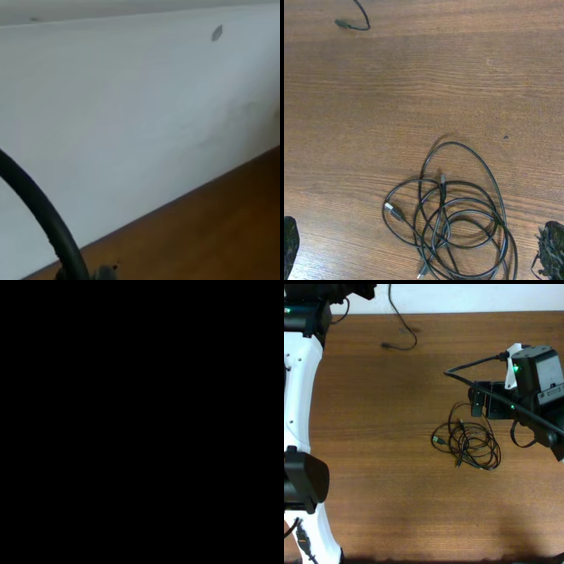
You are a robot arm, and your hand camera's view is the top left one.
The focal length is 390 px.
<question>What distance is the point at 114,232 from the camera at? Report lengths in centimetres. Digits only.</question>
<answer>61.2</answer>
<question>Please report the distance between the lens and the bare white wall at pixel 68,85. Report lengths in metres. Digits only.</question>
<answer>0.332</answer>
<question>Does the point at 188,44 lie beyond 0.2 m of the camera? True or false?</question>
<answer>True</answer>
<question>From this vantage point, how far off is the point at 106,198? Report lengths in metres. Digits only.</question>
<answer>0.523</answer>
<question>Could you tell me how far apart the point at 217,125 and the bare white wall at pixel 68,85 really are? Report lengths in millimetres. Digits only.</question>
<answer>349</answer>
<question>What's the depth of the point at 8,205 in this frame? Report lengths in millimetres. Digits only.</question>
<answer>382</answer>
